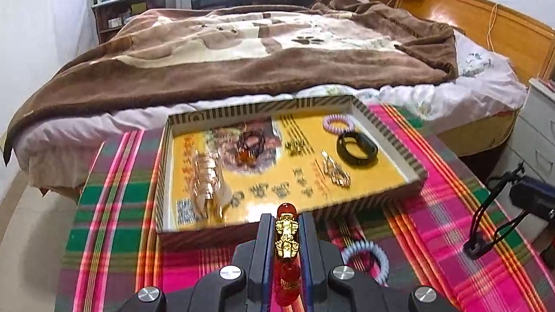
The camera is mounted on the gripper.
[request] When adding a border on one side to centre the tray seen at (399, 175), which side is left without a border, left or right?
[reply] Left
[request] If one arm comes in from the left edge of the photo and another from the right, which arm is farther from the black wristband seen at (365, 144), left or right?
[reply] Left
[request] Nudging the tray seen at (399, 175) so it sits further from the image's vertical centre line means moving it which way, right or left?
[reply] Right
